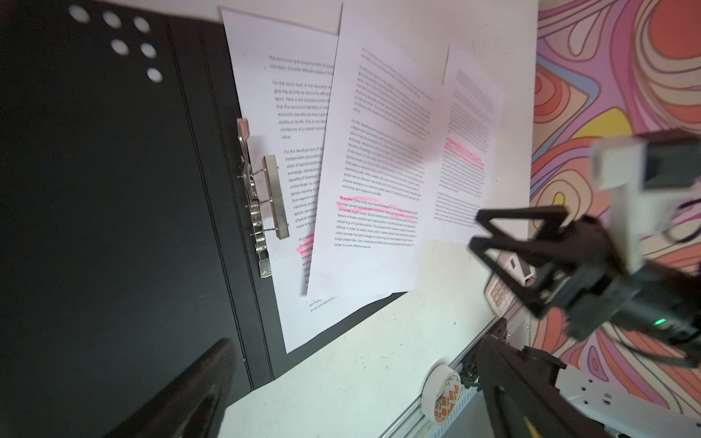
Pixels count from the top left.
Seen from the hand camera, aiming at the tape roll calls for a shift down.
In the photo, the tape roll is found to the right of the gripper.
